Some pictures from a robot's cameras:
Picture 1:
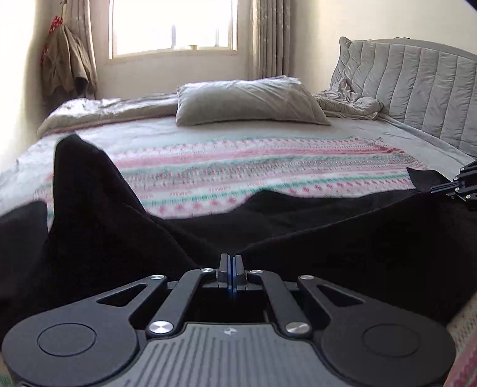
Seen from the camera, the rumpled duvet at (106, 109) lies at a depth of 100.3cm.
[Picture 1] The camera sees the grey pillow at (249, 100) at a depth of 89.7cm.
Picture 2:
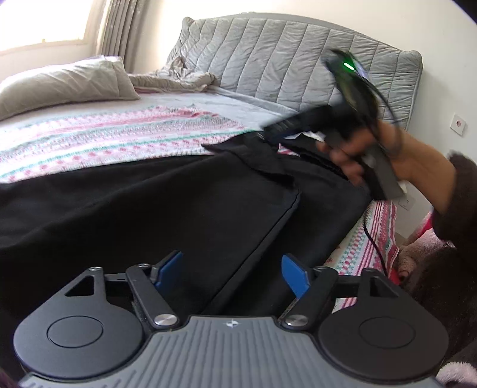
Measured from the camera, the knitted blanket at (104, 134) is 38.0cm away.
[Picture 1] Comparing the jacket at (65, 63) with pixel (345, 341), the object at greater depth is the jacket at (65, 63).
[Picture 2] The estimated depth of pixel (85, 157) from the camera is 28.4cm.
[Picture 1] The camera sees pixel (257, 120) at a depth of 93.4cm.
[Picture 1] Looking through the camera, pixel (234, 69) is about 232.6cm away.
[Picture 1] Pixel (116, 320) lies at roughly 5.6cm from the camera.
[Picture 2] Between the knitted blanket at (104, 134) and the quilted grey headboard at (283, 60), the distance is 108.1cm.
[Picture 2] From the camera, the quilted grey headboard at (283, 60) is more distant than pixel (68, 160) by 76.8cm.
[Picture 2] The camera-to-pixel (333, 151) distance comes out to 26.8cm.
